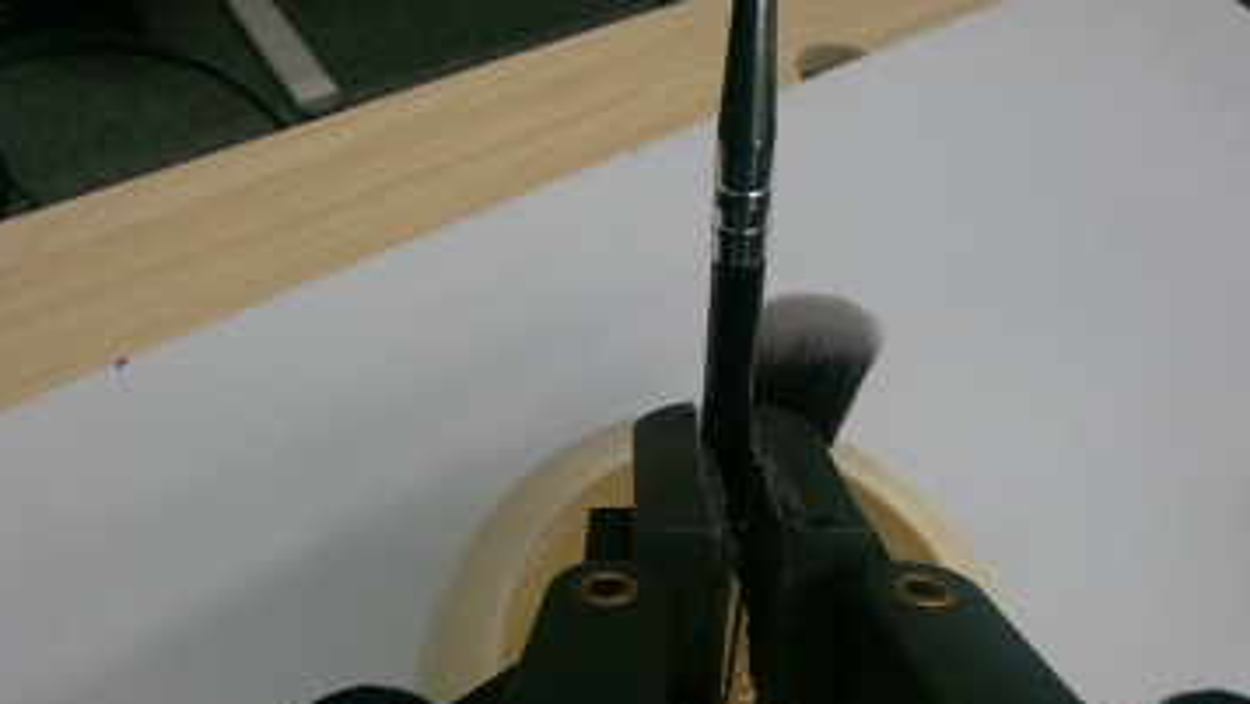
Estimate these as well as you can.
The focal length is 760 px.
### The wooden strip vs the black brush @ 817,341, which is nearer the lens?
black brush

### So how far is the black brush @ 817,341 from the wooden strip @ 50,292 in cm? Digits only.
29

